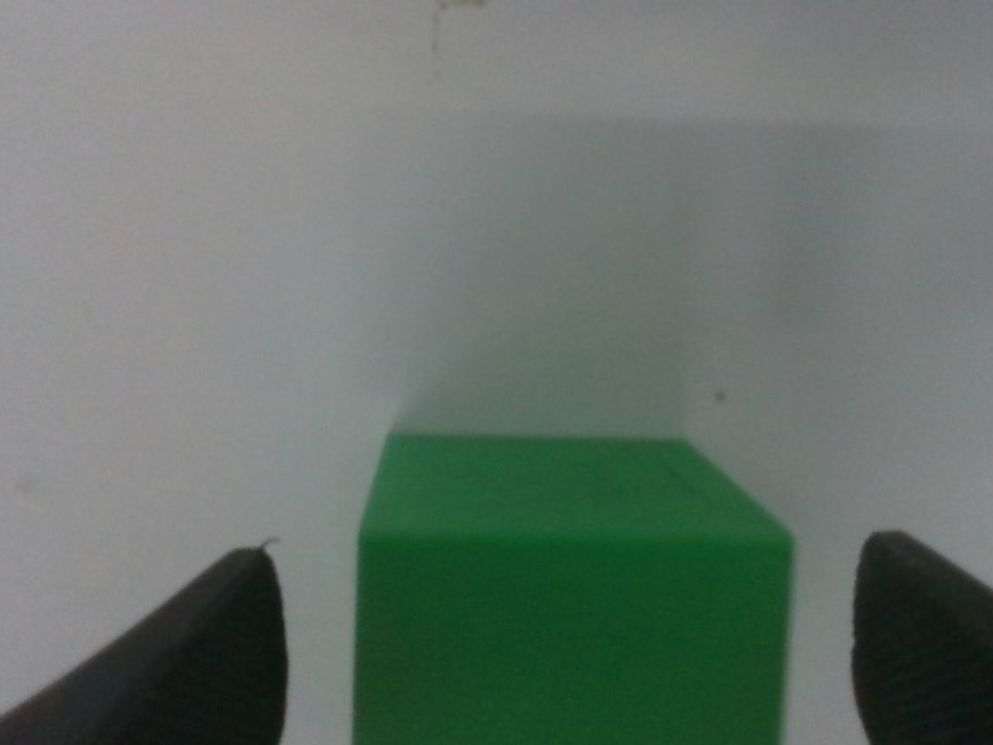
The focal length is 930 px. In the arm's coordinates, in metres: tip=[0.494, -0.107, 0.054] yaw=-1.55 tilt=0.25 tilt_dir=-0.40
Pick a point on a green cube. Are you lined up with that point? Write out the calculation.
Green cube: pixel (574, 590)
Spot straight below the gripper: (575, 602)
Offset right in the image ≈ -0.001 m
Offset up in the image ≈ 0.004 m
Image right, in the arm's axes = (cos(yaw), sin(yaw)) = (cos(-1.55), sin(-1.55)) = (0.021, -1.000)
Image up, in the arm's axes = (-sin(yaw), cos(yaw)) = (1.000, 0.021)
Move = offset right * image right + offset up * image up = -0.001 * (0.021, -1.000) + 0.004 * (1.000, 0.021) = (0.004, 0.001) m
Goal = tip + move = (0.494, -0.107) + (0.004, 0.001) = (0.498, -0.106) m
Length of the move = sqrt(0.004^2 + 0.001^2) = 0.004 m
Lined up (within 0.02 m)? 0.004 < 0.02, so yes
